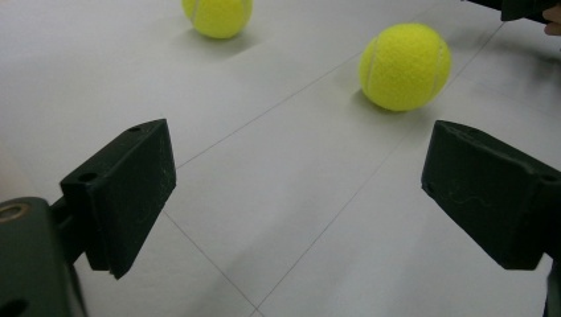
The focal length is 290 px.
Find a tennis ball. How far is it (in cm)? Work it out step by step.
Location: (405, 60)
Endpoints: (359, 67), (450, 67)
Size in the image = 450 - 359 = 91 px
True size: about 6.4 cm
Depth = focal length * true size / size in the image = 290 * 6.4 / 91 = 20.4 cm
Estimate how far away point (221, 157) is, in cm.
18.7
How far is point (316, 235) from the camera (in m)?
0.159
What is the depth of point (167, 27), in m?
0.293
